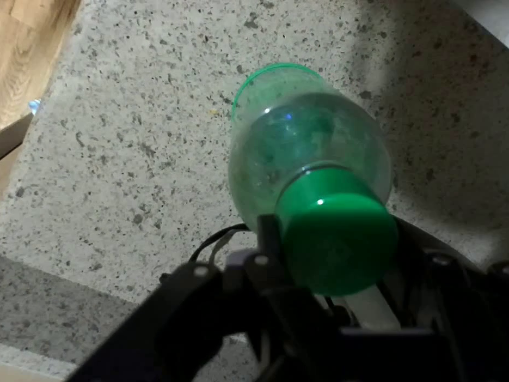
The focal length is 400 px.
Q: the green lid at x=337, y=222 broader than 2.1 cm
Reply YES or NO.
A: YES
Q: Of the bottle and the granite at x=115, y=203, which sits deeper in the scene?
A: the granite
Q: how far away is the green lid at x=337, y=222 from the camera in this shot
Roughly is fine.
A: 14 cm
